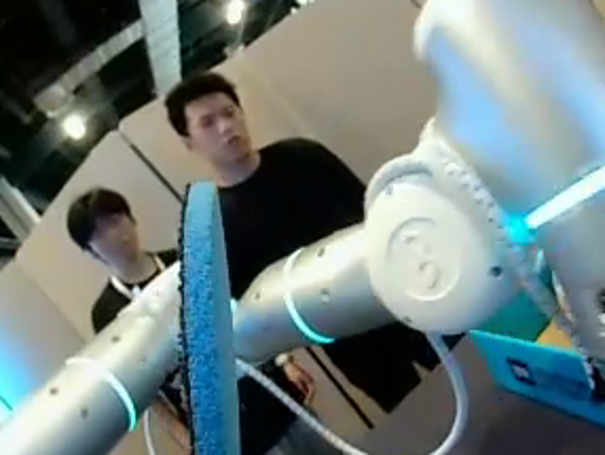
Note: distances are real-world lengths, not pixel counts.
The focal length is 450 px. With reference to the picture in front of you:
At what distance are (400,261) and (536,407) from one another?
59.2 cm

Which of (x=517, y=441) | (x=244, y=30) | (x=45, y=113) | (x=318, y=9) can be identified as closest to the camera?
(x=517, y=441)

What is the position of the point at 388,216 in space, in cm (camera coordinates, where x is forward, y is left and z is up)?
(25.5, -4.9, 0.7)

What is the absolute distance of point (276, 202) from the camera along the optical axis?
48.44 inches

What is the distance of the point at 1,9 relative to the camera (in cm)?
338.3

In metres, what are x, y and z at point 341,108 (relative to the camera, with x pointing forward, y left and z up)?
(1.920, -0.181, 0.526)

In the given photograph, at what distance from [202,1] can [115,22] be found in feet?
4.00

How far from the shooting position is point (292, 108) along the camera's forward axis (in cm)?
191.1

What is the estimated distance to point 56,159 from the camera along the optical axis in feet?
18.77

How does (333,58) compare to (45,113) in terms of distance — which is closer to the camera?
(333,58)

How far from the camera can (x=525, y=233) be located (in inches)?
8.27

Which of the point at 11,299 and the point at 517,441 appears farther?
the point at 11,299

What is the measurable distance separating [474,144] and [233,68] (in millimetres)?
1828

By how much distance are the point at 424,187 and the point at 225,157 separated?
0.96 meters

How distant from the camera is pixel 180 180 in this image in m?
1.62

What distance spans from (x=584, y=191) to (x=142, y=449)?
2001 mm

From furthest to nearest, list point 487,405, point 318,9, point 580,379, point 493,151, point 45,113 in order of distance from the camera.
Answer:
point 45,113
point 318,9
point 487,405
point 580,379
point 493,151

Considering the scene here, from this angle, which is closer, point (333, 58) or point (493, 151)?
point (493, 151)

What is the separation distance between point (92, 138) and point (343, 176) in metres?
5.49

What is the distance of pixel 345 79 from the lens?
75.16 inches

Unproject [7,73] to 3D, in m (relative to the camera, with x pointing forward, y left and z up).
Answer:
(4.201, 3.249, 2.058)

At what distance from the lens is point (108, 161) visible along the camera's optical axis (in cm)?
159.6

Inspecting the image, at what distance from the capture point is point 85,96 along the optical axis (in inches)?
217.91
